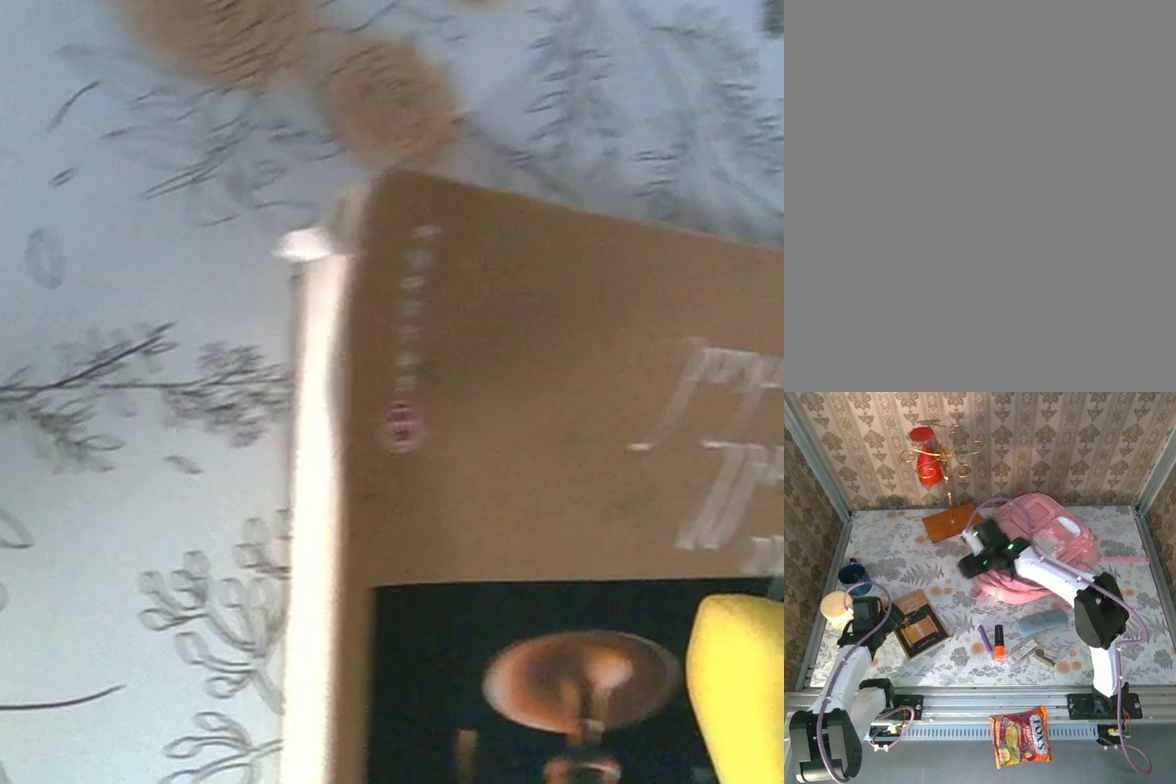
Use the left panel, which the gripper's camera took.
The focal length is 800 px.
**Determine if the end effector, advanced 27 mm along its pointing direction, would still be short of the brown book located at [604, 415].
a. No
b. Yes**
b.

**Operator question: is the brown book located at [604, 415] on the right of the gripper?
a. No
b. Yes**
b.

